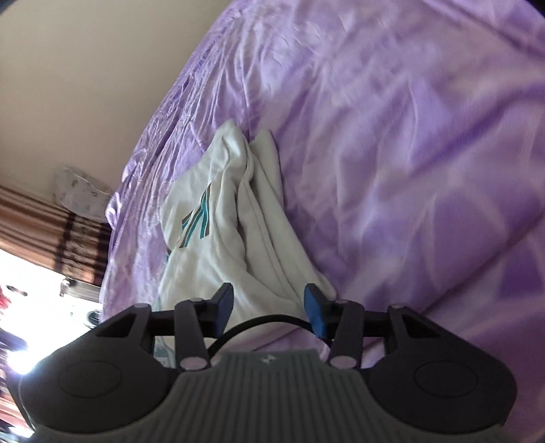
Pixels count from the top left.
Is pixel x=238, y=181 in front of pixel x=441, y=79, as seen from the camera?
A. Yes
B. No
B

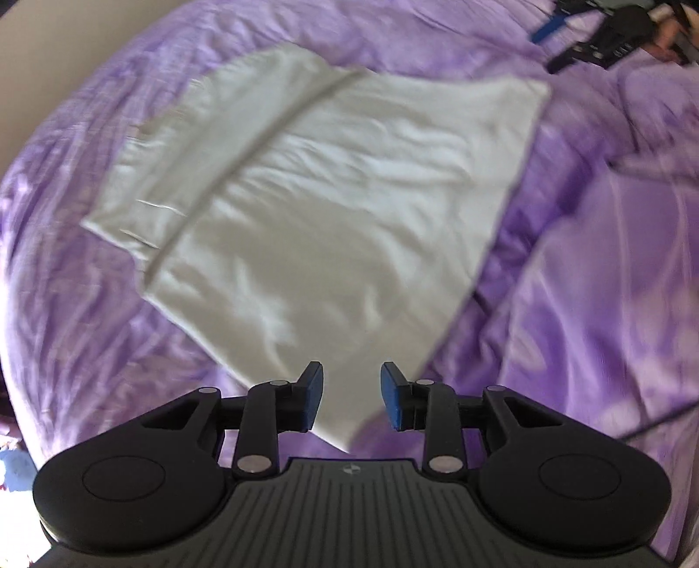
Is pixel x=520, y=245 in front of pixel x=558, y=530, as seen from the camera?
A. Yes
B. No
B

